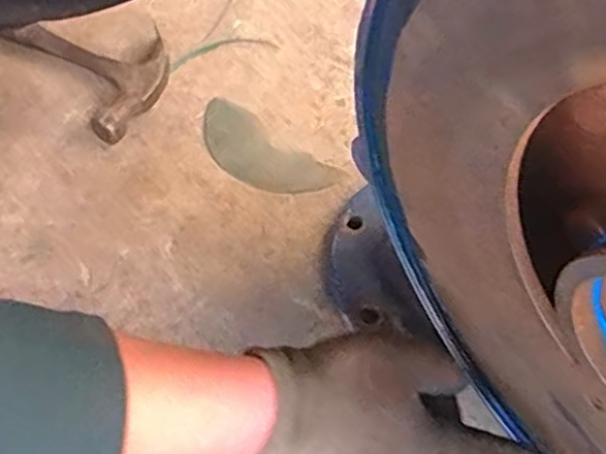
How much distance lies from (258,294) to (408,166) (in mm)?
216

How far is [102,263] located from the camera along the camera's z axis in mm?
585

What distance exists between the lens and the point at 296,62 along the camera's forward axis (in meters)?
0.69

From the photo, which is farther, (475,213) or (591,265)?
(475,213)

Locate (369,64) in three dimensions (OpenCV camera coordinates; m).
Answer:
(0.036, -0.088, 0.377)

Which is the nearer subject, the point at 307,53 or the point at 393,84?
the point at 393,84

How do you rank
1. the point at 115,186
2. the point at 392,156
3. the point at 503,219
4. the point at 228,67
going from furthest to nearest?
the point at 228,67 > the point at 115,186 > the point at 392,156 > the point at 503,219

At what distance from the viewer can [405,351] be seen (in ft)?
1.34

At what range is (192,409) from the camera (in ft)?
1.16

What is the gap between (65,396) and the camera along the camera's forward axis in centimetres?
32.4

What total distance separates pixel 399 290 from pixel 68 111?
0.36 m

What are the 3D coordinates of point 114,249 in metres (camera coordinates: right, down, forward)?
(-0.164, 0.019, 0.590)

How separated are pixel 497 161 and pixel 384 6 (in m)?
0.09

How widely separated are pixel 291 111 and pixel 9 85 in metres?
0.28

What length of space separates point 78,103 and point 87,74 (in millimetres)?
35

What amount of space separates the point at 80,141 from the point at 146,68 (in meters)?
0.09

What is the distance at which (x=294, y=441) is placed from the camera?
1.234 feet

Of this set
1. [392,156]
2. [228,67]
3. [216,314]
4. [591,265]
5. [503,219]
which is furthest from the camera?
[228,67]

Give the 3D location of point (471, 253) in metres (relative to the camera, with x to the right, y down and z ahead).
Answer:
(0.097, 0.015, 0.402)

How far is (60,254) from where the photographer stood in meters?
0.59

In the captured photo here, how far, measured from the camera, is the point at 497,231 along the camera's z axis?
0.37 meters

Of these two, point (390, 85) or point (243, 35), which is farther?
point (243, 35)

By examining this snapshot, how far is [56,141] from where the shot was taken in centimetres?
64.0
